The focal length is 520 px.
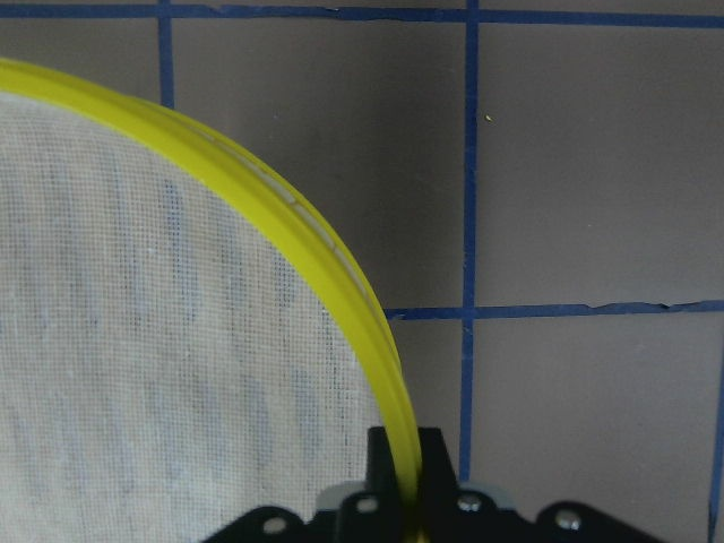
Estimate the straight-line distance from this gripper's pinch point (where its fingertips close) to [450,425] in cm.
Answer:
30.8

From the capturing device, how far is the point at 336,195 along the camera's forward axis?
0.42 m

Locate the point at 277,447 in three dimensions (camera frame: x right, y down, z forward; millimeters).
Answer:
(-28, 56, 163)

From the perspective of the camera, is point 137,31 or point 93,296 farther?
point 137,31

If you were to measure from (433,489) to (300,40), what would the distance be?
0.37 meters

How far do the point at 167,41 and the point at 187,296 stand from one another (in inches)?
12.17

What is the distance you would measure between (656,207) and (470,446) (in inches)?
10.20

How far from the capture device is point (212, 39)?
15.58 inches

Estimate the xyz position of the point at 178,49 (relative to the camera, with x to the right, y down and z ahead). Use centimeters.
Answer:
(-14.4, -16.6, 39.5)

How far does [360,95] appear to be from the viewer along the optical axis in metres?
0.41

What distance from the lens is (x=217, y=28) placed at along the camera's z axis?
15.55 inches

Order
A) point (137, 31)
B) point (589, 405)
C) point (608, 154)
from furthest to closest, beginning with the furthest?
point (589, 405)
point (608, 154)
point (137, 31)

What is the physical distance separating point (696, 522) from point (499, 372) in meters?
0.25

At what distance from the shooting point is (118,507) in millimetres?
179

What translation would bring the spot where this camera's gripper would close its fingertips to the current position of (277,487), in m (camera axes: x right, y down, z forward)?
(-0.040, 0.009, 0.005)

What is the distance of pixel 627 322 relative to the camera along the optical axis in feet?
1.49

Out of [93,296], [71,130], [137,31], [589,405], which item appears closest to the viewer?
[71,130]

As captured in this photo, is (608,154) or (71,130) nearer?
(71,130)

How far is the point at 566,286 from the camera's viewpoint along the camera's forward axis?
44.4 centimetres

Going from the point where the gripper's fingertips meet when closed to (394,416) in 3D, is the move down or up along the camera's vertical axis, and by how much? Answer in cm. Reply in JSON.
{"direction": "up", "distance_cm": 3.3}

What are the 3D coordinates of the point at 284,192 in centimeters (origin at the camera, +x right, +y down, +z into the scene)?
(-1.6, -1.4, 9.9)

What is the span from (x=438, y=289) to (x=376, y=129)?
5.48 inches

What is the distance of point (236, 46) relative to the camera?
39.8 centimetres

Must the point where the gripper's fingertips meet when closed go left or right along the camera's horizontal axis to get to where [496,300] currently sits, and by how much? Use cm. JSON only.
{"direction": "right", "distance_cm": 9.6}

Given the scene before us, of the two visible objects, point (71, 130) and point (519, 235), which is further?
point (519, 235)

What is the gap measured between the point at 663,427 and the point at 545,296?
16.7 centimetres

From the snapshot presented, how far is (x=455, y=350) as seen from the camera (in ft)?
1.46
